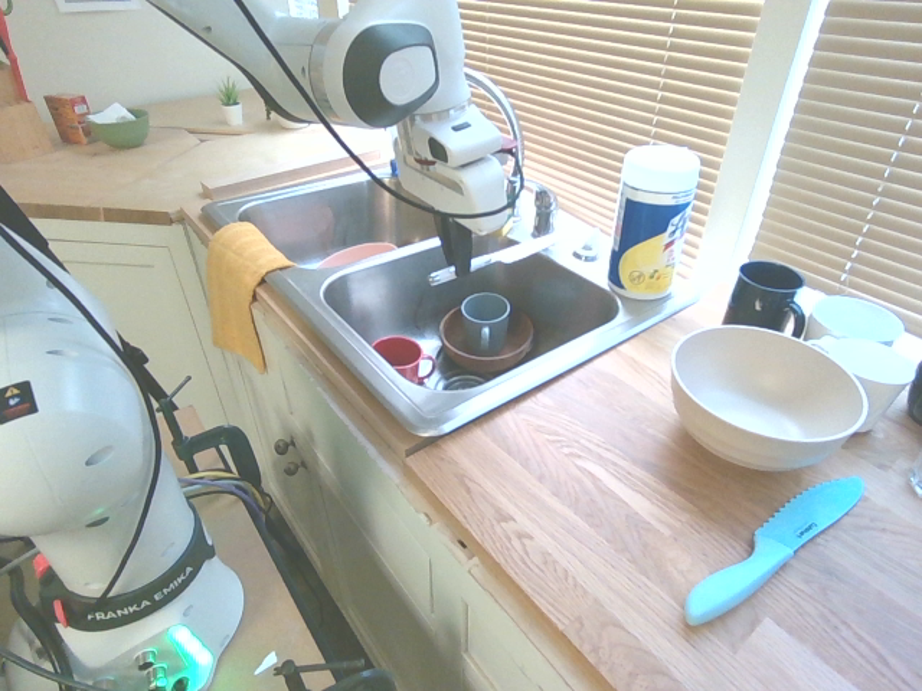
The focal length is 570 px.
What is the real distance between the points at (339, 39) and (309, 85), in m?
0.053
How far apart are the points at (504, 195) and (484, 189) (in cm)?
2.7
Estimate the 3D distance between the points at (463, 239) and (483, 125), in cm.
15.3
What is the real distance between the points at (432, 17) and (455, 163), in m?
0.131
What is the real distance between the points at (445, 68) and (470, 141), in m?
0.074
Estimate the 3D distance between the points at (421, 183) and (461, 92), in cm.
13.7
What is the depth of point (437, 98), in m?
0.577
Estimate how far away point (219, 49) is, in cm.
50.5
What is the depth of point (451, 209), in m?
0.658
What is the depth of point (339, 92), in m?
0.502
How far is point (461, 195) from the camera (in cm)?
62.0
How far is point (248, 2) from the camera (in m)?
0.501
